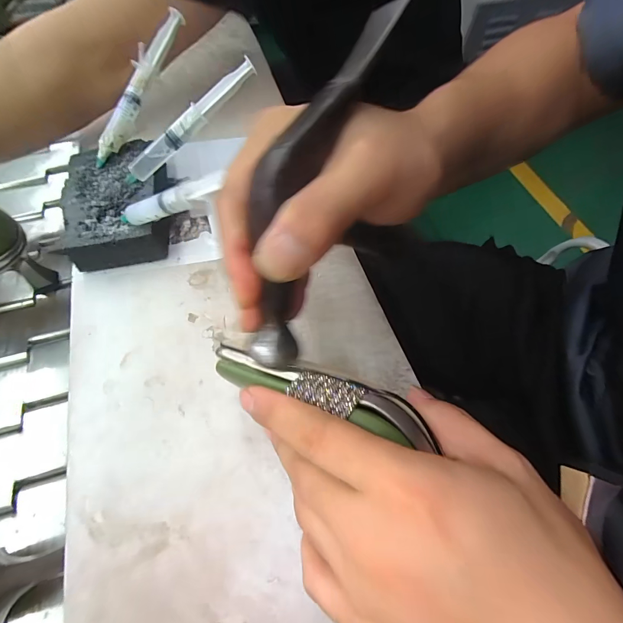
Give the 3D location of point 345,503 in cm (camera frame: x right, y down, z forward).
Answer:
(1.4, 7.8, 13.6)

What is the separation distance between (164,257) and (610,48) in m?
0.370

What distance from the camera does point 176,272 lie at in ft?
0.975

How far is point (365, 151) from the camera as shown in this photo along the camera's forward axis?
131 mm

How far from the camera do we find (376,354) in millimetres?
262

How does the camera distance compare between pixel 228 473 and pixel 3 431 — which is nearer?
pixel 228 473

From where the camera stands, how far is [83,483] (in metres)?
0.216

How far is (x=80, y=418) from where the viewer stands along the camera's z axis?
0.771ft

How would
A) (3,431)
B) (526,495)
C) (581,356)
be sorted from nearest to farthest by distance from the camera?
(526,495) → (3,431) → (581,356)

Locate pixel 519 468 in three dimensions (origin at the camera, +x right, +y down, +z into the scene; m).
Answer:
(0.085, 0.064, 0.136)

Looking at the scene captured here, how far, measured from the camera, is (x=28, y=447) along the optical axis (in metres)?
0.278

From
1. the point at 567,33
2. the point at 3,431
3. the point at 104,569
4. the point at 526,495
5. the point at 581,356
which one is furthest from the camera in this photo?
the point at 581,356

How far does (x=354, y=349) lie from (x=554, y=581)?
17.4 centimetres

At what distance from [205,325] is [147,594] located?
17.2 cm

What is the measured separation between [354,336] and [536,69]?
0.771 feet

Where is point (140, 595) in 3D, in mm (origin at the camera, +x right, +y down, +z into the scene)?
(-97, 161, 188)

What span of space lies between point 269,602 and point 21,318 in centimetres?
34.6

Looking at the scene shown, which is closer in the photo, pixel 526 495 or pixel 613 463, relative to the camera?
pixel 526 495

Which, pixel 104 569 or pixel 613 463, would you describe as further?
pixel 613 463

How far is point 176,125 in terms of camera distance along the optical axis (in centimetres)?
28.1

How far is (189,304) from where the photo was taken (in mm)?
281

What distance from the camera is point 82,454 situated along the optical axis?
22.4cm

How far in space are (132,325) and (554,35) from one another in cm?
40.2
